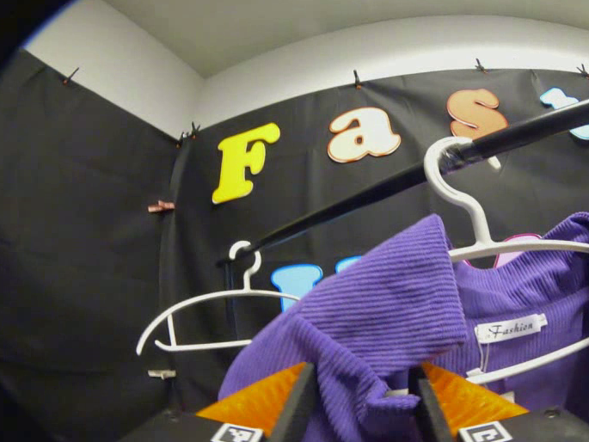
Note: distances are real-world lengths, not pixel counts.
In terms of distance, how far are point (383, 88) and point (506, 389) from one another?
3.522ft

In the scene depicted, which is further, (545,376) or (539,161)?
(539,161)

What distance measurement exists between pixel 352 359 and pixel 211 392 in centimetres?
100.1

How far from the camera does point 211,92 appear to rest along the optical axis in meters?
1.932

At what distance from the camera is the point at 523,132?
0.127 m

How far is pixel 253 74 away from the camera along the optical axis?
5.876 ft

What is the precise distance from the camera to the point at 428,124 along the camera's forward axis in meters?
0.761

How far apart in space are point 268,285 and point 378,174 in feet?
1.647

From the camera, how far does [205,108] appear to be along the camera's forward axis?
6.163 feet

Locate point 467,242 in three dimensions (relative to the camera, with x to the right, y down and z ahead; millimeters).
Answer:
(437, 58, 598)

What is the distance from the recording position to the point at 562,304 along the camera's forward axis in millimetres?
114

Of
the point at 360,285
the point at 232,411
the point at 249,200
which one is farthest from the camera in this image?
the point at 249,200

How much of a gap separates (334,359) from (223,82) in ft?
7.615

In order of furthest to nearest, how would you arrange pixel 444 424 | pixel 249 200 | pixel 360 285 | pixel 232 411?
1. pixel 249 200
2. pixel 360 285
3. pixel 232 411
4. pixel 444 424

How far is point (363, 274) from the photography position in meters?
0.144

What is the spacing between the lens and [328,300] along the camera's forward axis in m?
0.145

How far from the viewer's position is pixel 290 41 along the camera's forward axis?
70.45 inches

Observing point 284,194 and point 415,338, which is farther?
point 284,194

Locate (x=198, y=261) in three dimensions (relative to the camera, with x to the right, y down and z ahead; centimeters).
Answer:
(-35.9, 16.1, 95.9)

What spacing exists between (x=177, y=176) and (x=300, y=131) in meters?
0.587

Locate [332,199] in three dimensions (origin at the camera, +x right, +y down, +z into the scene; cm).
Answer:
(11.1, -7.2, 81.2)

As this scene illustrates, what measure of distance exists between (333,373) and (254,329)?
2.475 ft

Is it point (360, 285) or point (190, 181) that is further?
point (190, 181)
